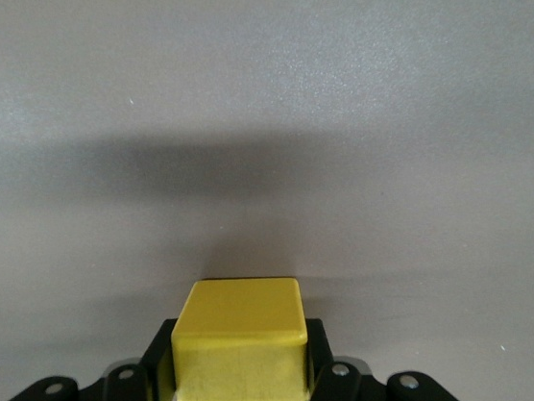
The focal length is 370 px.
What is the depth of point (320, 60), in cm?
15.5
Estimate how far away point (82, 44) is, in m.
0.156
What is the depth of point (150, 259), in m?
0.176
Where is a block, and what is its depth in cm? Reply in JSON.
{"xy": [237, 355], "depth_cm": 13.0}
